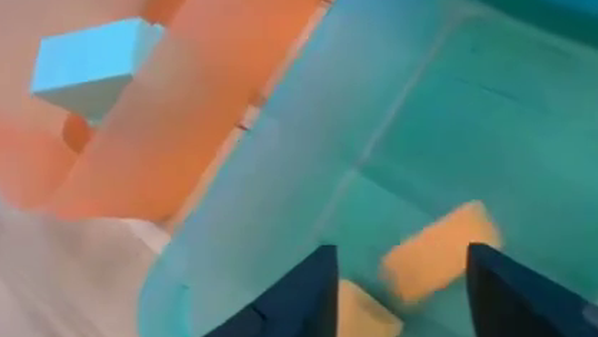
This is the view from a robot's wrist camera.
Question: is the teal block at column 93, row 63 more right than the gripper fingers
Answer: no

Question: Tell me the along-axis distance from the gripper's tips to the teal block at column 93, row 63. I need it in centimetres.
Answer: 12.6

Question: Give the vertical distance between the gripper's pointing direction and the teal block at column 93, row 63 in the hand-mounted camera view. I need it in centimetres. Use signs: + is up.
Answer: +3.2

